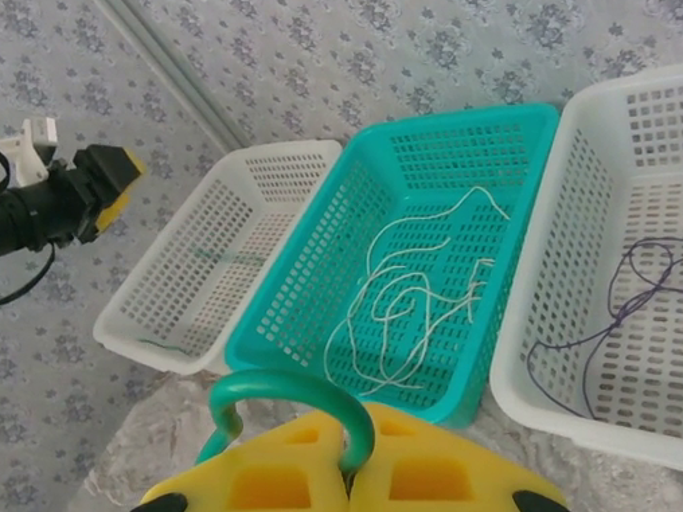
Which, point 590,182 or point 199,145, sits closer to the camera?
point 590,182

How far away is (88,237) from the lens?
0.552 meters

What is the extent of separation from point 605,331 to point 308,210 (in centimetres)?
33.3

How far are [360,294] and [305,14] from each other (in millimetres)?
344

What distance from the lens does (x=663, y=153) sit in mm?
503

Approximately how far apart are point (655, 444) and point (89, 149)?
0.526 metres

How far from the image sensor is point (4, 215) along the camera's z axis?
46.3cm

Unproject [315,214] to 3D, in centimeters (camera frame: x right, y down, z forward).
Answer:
(-3.0, -4.9, 60.9)

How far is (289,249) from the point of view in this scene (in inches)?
23.03

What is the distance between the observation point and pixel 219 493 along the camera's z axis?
0.217 feet

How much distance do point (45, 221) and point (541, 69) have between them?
0.518 meters

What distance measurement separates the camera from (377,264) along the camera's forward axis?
25.46 inches

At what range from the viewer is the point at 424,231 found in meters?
0.643

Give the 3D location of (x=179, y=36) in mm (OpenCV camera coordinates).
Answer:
(-238, -322, 754)

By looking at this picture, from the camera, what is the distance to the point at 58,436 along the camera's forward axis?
71.6cm

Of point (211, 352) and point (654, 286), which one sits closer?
point (654, 286)

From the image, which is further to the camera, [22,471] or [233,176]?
[233,176]

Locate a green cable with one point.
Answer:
(293, 397)
